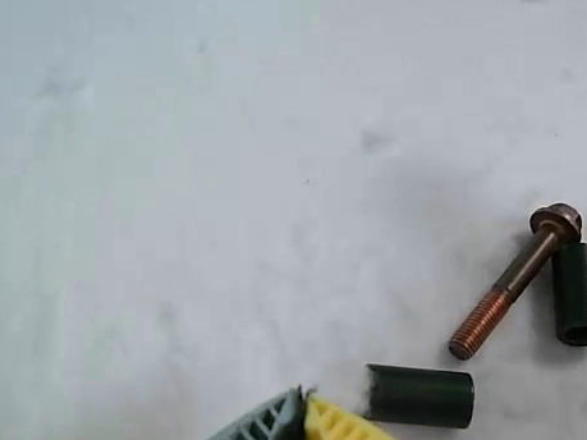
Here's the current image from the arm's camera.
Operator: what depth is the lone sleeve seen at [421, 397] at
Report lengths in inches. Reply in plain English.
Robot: Seen from the camera, the lone sleeve seen at [421, 397] lies at a depth of 7.0 inches.
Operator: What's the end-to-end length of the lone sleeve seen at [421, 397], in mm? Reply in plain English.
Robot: The length of the lone sleeve seen at [421, 397] is about 33 millimetres.
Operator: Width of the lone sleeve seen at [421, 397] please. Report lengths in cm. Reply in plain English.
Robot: A gripper closing on the lone sleeve seen at [421, 397] needs an opening of about 1.7 centimetres.
